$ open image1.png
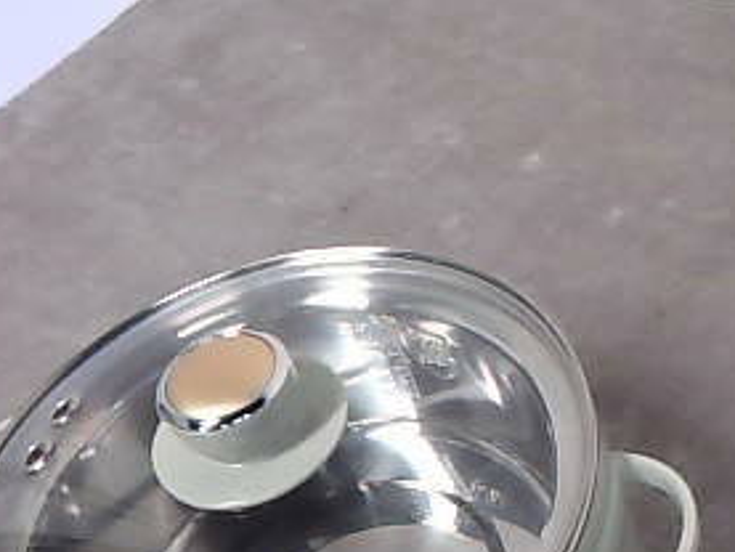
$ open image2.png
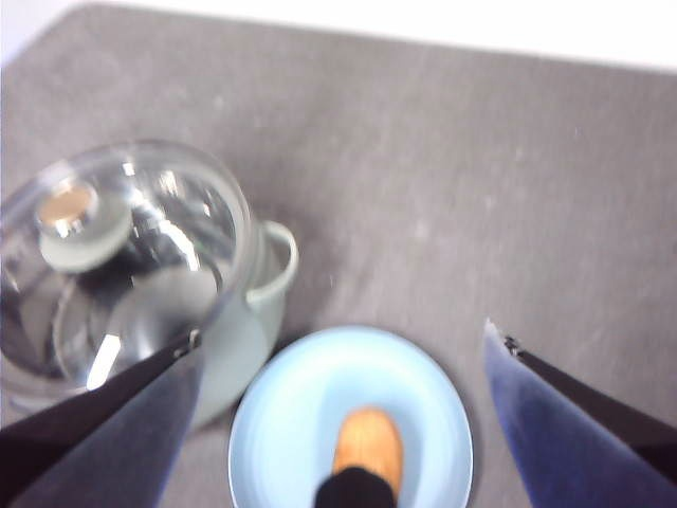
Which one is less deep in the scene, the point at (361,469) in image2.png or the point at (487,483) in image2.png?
the point at (487,483) in image2.png

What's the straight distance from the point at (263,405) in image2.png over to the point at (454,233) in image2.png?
45.6 centimetres

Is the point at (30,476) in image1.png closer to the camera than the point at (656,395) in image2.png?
no

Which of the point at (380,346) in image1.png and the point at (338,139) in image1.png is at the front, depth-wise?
the point at (380,346) in image1.png

